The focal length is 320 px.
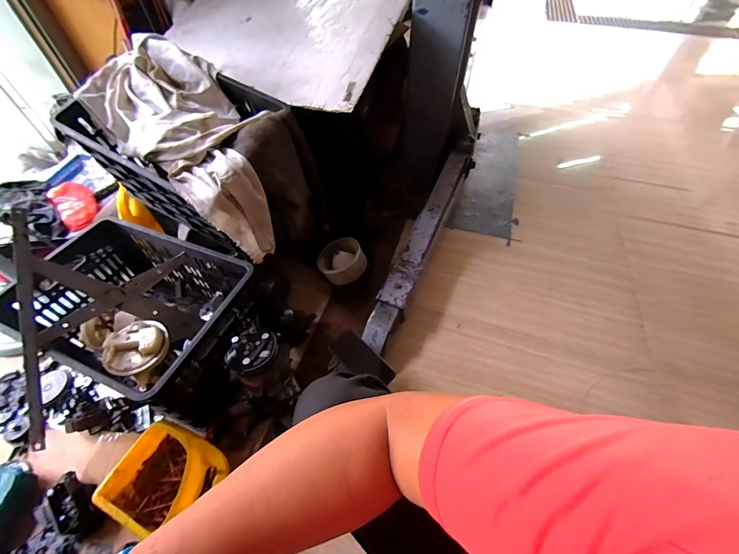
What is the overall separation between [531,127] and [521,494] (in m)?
1.98

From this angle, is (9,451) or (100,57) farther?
(100,57)

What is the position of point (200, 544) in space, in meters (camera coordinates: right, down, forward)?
(-0.114, 0.180, 0.215)

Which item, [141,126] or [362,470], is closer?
[362,470]

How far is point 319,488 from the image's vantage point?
0.777 feet

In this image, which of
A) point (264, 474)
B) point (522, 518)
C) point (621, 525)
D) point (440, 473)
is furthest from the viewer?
point (264, 474)

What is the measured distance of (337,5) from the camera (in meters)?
1.04

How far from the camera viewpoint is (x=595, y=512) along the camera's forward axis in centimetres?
14.2

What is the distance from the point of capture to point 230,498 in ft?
0.76

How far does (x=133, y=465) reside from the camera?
0.69 meters

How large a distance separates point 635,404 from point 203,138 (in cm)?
128.7

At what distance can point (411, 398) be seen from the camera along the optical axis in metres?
0.28

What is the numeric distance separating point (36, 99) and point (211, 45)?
1229mm

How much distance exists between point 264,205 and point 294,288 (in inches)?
13.41

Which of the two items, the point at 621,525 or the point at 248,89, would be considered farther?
the point at 248,89

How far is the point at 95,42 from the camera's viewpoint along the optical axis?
1.39 metres

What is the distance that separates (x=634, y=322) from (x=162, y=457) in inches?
53.35

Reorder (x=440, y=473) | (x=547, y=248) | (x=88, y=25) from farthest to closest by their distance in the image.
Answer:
(x=88, y=25) > (x=547, y=248) > (x=440, y=473)

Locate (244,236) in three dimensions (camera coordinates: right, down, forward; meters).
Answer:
(-0.313, -0.102, 0.801)

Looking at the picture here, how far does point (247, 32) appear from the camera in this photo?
3.588 ft

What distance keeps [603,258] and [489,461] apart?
4.225 ft

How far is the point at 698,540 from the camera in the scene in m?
0.11

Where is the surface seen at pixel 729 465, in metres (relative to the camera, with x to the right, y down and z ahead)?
(0.143, 0.075, 0.127)
